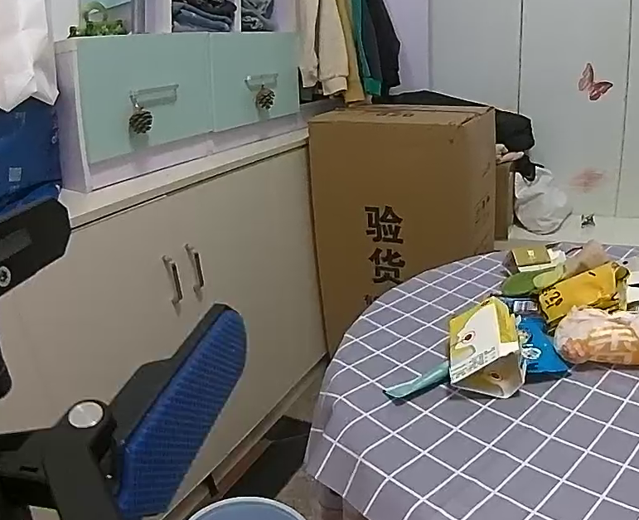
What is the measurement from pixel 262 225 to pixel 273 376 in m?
0.424

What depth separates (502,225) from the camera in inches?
61.57

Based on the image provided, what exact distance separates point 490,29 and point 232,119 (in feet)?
3.339

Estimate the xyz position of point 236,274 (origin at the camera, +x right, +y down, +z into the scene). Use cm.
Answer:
(-19.7, 3.9, 120.6)

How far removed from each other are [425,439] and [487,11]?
166.0 centimetres

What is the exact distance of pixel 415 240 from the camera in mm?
1293

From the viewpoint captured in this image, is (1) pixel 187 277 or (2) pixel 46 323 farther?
(1) pixel 187 277

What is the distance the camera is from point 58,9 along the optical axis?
109.5 centimetres

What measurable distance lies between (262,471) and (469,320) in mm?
1005

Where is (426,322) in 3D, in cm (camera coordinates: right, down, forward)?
(11.7, 7.1, 56.2)

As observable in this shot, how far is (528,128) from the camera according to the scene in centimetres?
158.2

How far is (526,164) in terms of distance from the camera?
159.8 centimetres

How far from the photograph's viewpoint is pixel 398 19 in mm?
1695

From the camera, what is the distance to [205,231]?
1.092 meters

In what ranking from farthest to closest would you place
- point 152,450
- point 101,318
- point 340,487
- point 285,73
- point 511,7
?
1. point 511,7
2. point 285,73
3. point 101,318
4. point 340,487
5. point 152,450

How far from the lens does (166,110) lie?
1.053 m

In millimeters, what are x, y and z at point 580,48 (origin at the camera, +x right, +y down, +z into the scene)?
(885, -720, 1481)

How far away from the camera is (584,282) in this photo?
46.6 cm

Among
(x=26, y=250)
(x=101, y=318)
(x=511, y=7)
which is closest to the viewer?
(x=26, y=250)

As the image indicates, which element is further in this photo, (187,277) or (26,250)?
(187,277)

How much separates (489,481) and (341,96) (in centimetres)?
138.0

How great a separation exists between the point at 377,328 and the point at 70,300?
55.8 cm

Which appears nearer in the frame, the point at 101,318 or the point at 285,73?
the point at 101,318
